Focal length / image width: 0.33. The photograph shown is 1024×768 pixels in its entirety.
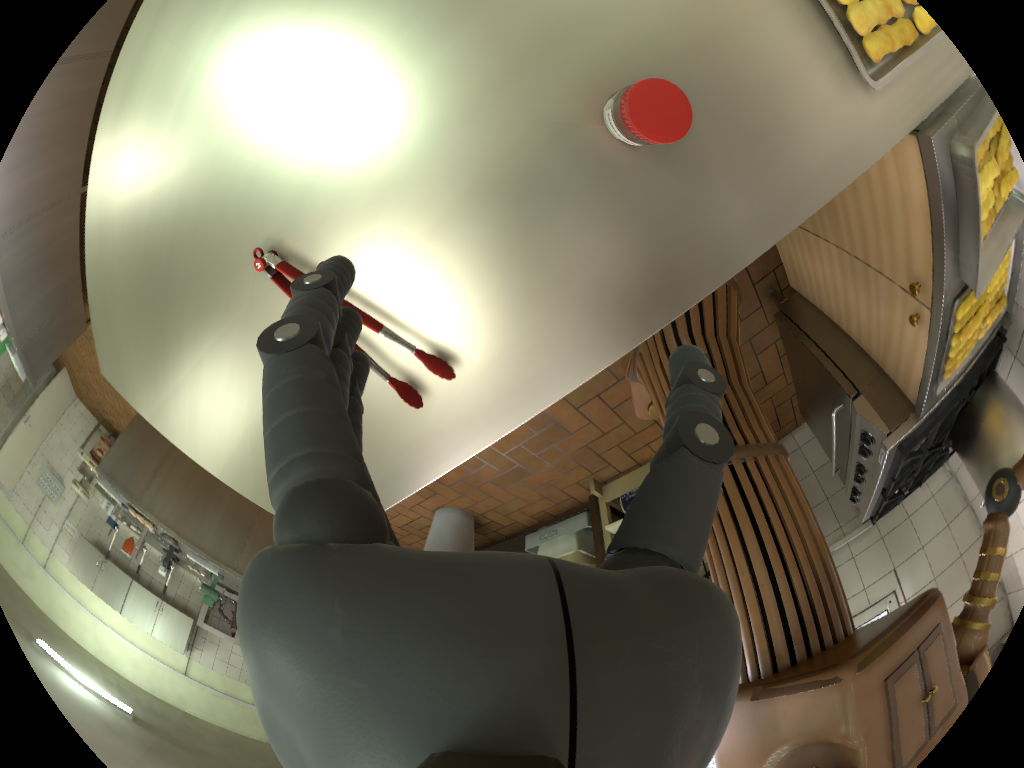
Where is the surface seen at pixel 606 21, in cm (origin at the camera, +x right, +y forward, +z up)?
(7.9, 15.4, 30.4)

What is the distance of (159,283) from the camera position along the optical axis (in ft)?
0.981

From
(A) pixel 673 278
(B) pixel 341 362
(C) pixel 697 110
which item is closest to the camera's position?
(B) pixel 341 362

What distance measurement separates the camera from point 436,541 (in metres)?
1.941

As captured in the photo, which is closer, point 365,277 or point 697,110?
point 697,110

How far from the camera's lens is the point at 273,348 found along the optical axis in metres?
0.064

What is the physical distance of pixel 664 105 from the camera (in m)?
0.157

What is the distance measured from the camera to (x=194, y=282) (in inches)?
12.08

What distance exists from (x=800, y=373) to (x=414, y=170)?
1.518 metres

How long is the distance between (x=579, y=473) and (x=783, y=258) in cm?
150.6

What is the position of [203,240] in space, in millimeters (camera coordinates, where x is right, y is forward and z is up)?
(-394, 272, 183)

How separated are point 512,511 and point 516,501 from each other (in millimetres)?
138

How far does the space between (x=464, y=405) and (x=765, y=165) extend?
453 millimetres

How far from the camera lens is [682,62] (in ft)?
0.556

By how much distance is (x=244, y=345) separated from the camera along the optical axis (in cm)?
37.6

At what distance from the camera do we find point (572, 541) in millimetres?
1882

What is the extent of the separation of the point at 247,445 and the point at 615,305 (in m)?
0.707

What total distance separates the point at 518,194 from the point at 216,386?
576 mm

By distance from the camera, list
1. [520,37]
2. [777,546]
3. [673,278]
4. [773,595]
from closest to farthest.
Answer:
1. [520,37]
2. [673,278]
3. [773,595]
4. [777,546]

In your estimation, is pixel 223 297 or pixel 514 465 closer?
pixel 223 297

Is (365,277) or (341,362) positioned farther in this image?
(365,277)

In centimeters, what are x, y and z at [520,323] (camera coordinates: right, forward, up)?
(0.9, 35.3, 6.4)

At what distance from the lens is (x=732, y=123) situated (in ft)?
0.651
